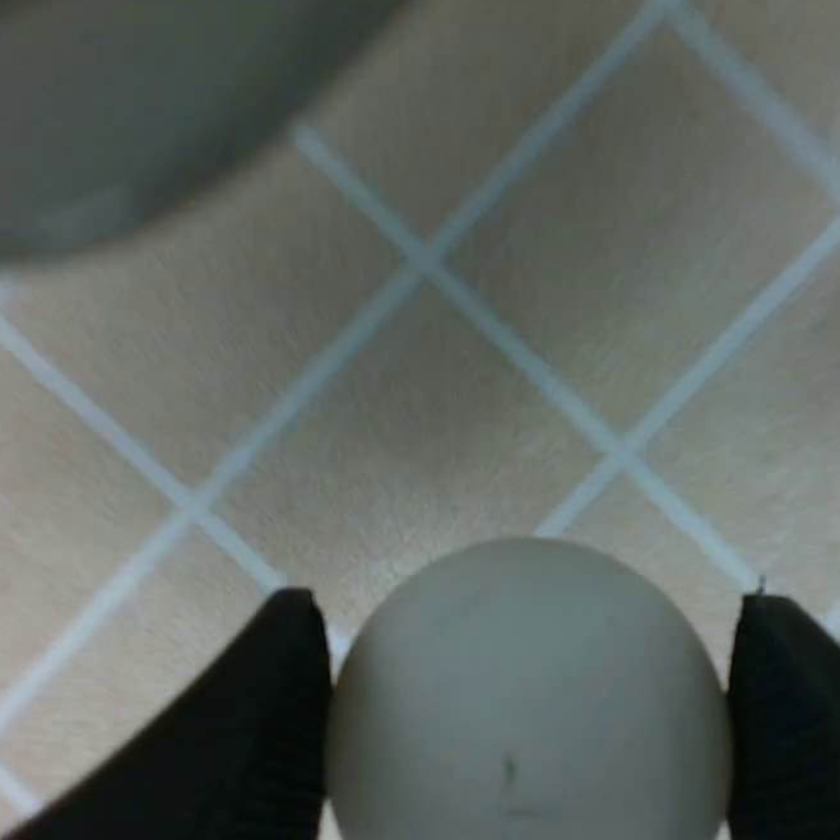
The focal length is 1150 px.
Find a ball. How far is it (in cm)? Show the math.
Location: (532, 704)
Edge pixels: (335, 689), (722, 689)
Size in the image = 722 − 335 = 387 px
Real size ≈ 3.6 cm
Depth = focal length × real size / size in the image = 1150 × 3.6 / 387 = 10.7 cm
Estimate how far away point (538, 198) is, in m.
0.167
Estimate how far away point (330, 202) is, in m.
0.166
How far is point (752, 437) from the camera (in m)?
0.170
